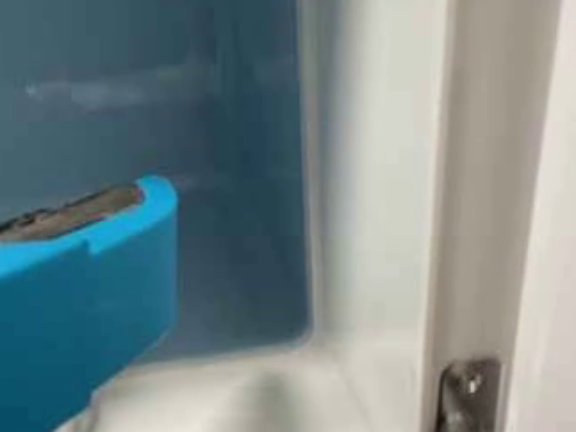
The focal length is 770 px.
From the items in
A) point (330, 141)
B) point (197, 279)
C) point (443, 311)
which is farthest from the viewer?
point (197, 279)

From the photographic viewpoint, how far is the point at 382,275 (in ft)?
0.563

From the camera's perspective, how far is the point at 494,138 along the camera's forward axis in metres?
0.133

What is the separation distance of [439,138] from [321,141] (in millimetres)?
76

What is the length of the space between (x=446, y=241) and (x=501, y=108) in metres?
0.025

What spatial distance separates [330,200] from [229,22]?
57 millimetres

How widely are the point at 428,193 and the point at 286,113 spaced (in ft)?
0.301

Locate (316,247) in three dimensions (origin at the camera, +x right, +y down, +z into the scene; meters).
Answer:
(0.008, 0.009, 0.227)

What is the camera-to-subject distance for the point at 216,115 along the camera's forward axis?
0.227 metres

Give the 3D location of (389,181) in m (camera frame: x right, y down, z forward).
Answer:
(0.020, -0.007, 0.160)

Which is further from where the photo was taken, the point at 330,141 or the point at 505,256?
the point at 330,141

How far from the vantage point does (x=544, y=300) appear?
5.34 inches

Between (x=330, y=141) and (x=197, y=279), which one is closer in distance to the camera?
(x=330, y=141)

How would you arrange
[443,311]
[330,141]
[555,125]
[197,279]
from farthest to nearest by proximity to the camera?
[197,279]
[330,141]
[443,311]
[555,125]

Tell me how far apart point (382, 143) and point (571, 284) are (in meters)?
0.048

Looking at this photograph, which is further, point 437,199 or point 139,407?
point 139,407

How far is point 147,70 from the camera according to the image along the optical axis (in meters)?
0.219

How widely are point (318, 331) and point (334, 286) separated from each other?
2.4 centimetres

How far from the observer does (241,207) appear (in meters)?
0.237

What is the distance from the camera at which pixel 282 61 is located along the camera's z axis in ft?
0.721

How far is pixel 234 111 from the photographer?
0.227 meters

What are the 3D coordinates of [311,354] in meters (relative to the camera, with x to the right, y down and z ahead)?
(0.007, 0.042, 0.234)

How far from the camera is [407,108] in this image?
0.146m
